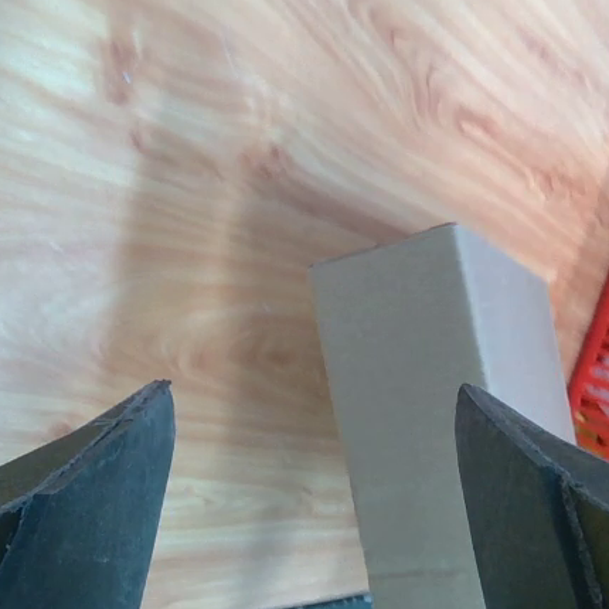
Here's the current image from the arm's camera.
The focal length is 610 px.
the box located at (431, 387) sideways correction: 0.043m right.
the box located at (431, 387) depth value: 0.228m.
